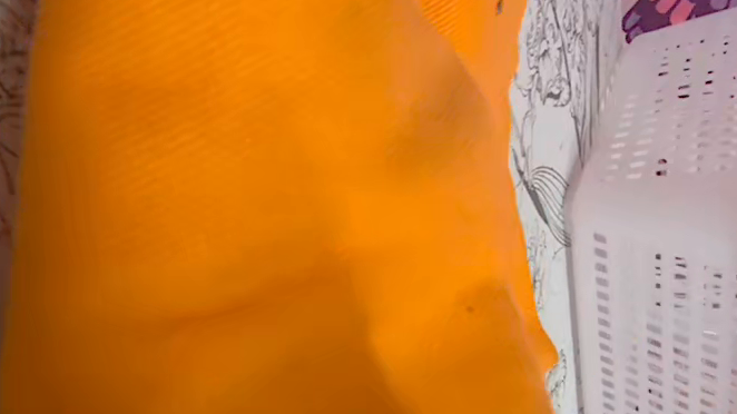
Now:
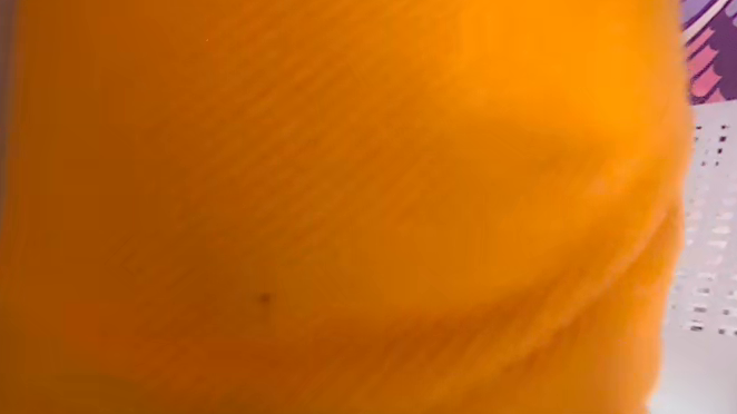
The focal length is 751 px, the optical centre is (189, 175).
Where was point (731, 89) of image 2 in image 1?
[704, 12]
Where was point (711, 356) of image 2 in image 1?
[712, 190]
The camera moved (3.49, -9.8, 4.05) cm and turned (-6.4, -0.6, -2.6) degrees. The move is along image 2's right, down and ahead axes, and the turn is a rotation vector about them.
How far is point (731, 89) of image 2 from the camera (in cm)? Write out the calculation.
Match in image 1: (704, 12)
Lens distortion: small, but non-square pixels can throw off triangulation
Estimated depth ≈ 47.6 cm
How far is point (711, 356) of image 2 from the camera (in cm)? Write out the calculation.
Match in image 1: (712, 190)
Lens distortion: small, but non-square pixels can throw off triangulation
Estimated depth ≈ 33.2 cm
